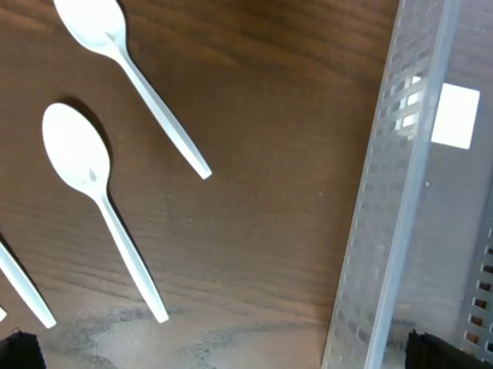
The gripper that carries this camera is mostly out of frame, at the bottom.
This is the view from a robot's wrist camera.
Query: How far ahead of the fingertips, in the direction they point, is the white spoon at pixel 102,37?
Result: 21.9 centimeters
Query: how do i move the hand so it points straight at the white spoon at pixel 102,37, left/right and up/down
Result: 7.9 centimeters to the left, 6.5 centimeters up
